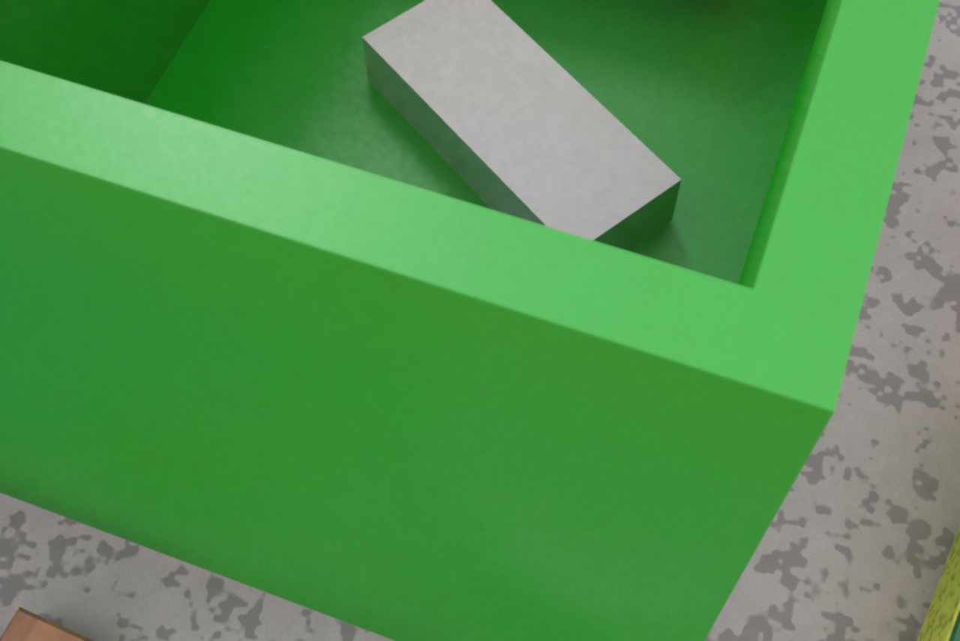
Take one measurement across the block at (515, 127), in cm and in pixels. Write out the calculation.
Physical size ≈ 9.4 cm
Edge pixels: (398, 16), (637, 242)
Apparent size = √((637 - 398)² + (242 - 16)²) = 329 px
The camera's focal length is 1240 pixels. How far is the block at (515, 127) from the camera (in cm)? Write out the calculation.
Depth = focal length · physical size / apparent size = 1240 · 9.4 / 329 = 35.4 cm
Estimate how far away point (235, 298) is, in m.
0.157
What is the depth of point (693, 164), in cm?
34.8
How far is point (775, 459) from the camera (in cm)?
14.1
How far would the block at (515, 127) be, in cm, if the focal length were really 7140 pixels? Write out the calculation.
Depth = focal length · physical size / apparent size = 7140 · 9.4 / 329 = 204.0 cm
